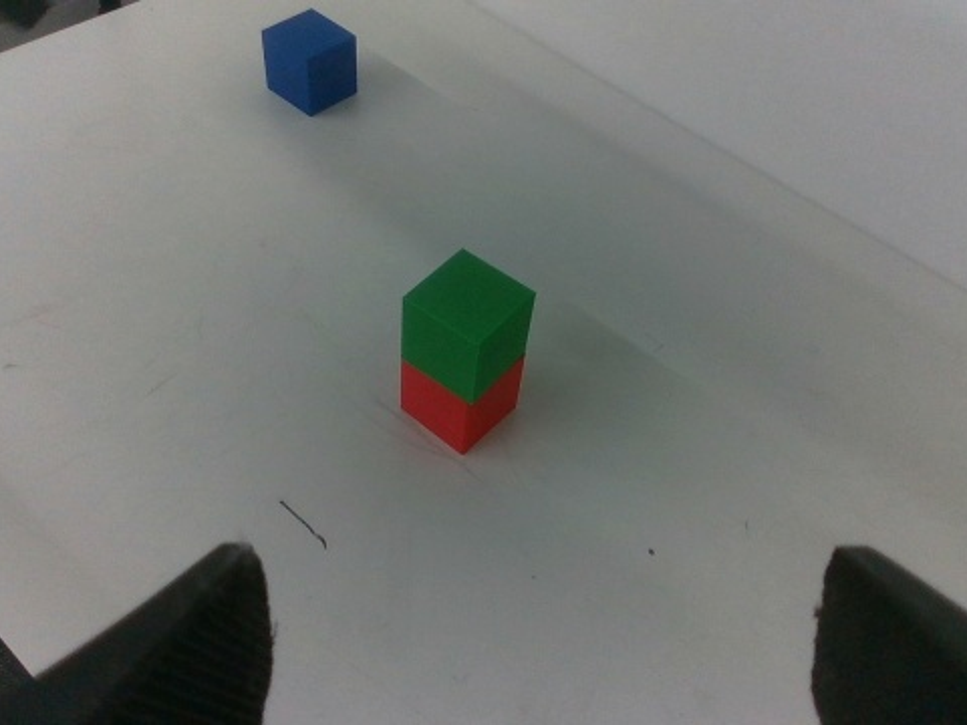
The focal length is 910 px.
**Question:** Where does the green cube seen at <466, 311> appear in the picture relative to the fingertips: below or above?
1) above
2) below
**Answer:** 1) above

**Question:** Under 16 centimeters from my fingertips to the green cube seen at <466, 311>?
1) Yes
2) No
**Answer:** 2) No

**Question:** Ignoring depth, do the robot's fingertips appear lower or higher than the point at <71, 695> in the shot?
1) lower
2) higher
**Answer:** 2) higher

